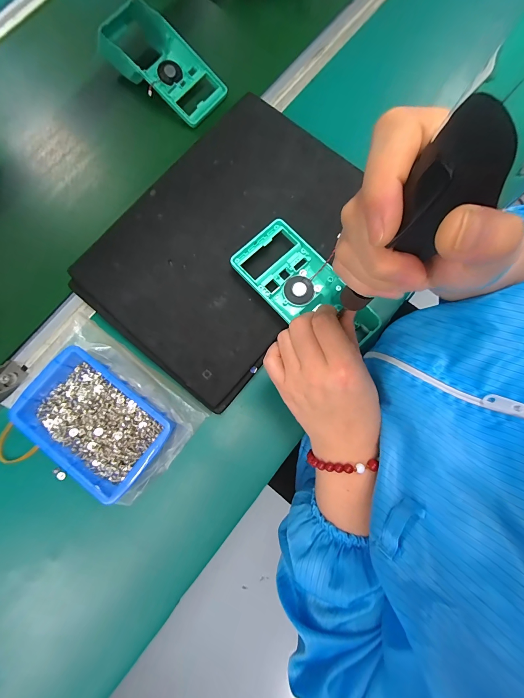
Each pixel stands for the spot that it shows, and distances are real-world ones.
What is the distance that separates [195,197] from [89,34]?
43.4 cm

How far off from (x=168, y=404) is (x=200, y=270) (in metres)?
0.164

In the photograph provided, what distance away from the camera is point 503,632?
15.0 cm

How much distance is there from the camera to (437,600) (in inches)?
6.64

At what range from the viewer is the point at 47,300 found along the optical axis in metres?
0.425

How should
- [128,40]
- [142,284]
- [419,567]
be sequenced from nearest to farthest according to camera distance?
[419,567] → [142,284] → [128,40]

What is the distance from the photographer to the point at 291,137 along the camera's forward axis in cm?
38.1

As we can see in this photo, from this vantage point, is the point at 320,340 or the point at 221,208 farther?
the point at 221,208

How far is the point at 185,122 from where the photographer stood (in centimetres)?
41.5

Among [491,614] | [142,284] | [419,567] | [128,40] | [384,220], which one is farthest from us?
[128,40]

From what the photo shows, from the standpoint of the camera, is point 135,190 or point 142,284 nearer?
point 142,284

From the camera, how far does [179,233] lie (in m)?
0.353

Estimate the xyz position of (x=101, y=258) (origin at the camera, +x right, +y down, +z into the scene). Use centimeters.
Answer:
(-19.5, -10.9, 34.0)

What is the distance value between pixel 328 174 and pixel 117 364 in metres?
0.356

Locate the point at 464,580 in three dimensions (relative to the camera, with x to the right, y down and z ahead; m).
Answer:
(0.118, 0.136, 0.172)

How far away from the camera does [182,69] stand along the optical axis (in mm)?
421

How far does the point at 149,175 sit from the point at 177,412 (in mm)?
372

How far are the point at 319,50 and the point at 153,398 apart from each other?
0.566 meters

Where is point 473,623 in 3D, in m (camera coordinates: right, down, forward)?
(0.114, 0.149, 0.158)

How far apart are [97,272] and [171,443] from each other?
0.223 metres

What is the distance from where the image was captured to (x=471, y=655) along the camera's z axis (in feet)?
0.478

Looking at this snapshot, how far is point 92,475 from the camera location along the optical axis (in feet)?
0.938

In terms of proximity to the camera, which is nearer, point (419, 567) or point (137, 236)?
point (419, 567)
